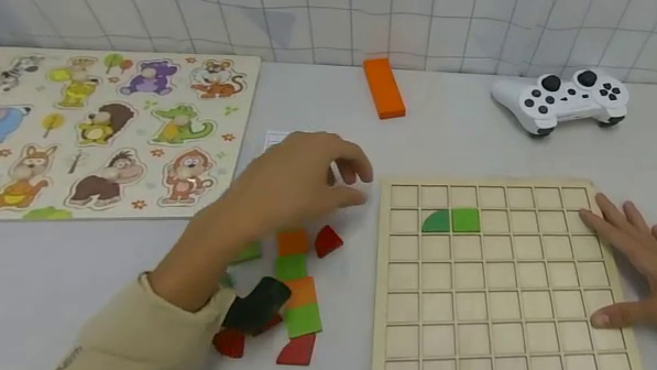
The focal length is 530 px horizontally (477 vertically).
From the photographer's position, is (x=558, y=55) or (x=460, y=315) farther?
(x=558, y=55)

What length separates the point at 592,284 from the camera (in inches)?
18.22

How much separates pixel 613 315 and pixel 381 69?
14.85 inches

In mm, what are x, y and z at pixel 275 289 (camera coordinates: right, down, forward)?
(-36, 85, 440)

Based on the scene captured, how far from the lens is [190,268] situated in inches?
14.40

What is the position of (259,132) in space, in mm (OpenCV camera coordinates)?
(-68, -61, 576)

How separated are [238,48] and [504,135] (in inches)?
12.56

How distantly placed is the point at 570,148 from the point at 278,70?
0.347 meters

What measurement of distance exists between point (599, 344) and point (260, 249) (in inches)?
12.03

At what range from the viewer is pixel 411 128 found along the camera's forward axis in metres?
0.573

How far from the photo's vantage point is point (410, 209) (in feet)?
1.696

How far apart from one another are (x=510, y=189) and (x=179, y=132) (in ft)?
1.111

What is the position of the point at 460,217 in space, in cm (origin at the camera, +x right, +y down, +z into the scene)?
(12.5, 3.7, 50.8)

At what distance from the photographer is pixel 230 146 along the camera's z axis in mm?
566

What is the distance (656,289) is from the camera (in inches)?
16.49

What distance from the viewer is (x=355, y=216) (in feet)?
1.706

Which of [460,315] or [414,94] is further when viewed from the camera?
[414,94]

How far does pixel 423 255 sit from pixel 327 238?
3.51 inches

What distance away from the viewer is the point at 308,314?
47.7 cm

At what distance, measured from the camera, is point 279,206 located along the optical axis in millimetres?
391
